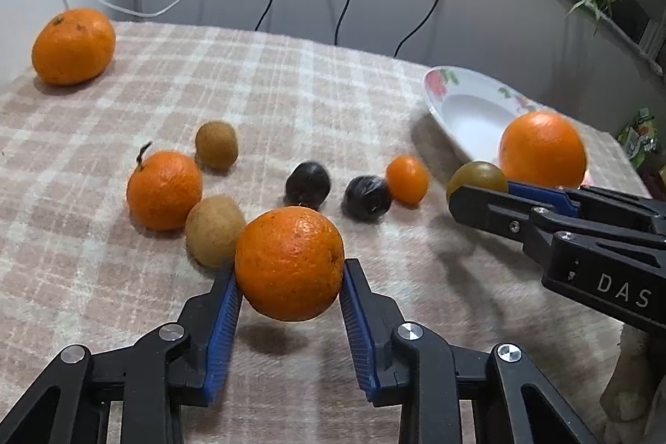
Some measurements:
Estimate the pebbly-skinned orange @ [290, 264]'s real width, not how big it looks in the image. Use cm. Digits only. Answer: 3.5
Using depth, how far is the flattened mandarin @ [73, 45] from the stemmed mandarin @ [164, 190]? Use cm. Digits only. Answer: 15.8
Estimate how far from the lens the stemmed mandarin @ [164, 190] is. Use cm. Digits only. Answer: 13.5
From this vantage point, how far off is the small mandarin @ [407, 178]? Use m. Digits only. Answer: 0.184
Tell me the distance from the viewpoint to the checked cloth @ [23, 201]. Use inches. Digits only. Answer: 5.5
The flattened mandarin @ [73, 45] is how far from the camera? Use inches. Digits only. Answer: 7.6
